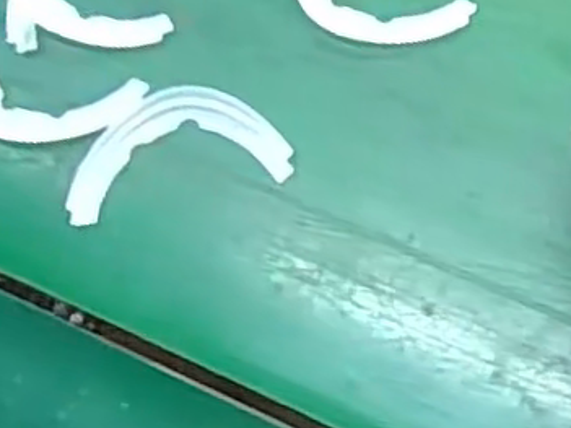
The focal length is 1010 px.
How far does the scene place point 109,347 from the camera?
29.3 centimetres

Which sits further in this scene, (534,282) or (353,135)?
(353,135)

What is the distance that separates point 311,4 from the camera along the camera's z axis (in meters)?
0.321

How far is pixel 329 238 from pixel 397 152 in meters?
0.033

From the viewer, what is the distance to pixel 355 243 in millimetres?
287

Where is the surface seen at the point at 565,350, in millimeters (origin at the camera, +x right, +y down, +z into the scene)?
(74, 37, 263)

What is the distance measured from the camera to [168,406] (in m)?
0.281

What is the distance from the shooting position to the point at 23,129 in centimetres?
32.9

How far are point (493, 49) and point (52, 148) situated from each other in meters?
0.135

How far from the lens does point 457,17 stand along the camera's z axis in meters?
0.307

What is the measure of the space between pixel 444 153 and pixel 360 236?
3.5 cm

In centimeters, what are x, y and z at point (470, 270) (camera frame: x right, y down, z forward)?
(5.1, 1.6, 27.7)

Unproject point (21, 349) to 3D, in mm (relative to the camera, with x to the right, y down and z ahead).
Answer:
(-69, 37, 299)

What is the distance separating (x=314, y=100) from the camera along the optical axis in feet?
1.014

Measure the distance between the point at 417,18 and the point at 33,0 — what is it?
123 millimetres

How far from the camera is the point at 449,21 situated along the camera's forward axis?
0.307 metres

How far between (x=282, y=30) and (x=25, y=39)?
8.4cm

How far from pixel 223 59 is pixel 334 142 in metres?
0.047

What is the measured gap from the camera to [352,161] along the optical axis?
29.8 centimetres
